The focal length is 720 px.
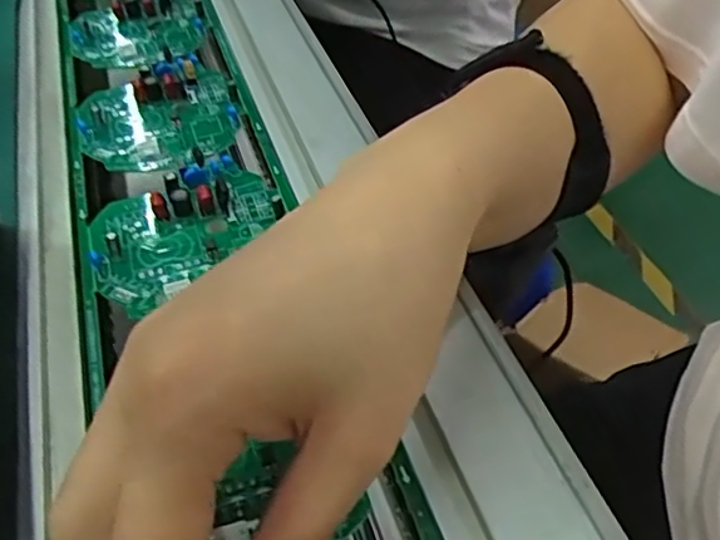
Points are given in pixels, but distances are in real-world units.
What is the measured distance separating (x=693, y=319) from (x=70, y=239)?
2.896 ft

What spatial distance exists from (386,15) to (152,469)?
0.620 m

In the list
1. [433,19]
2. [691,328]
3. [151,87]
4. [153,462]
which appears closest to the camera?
[153,462]

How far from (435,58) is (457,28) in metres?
0.036

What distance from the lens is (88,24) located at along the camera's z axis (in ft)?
1.415

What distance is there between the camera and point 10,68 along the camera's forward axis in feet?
1.296

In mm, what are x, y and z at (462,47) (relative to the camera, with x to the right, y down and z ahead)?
(103, -225, 728)

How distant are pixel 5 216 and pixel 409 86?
51.8 centimetres

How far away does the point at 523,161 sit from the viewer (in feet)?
0.806

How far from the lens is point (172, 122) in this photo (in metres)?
0.368

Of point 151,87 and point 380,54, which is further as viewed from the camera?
point 380,54

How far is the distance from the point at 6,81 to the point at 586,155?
30.2 centimetres

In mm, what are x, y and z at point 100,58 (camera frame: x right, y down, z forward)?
(-153, -125, 424)

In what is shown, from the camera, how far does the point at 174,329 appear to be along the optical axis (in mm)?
165

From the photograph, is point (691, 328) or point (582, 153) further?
point (691, 328)

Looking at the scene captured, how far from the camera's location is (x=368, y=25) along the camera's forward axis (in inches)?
28.55

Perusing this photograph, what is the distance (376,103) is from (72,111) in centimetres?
41.9

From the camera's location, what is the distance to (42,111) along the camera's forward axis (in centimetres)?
36.6

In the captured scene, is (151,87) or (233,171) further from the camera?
(151,87)

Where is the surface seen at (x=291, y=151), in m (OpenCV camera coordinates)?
(-0.033, -0.056, 0.342)

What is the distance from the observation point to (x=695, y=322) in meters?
0.972

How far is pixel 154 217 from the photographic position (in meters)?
0.314

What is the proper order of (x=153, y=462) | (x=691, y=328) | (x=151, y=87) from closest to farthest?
(x=153, y=462) < (x=151, y=87) < (x=691, y=328)
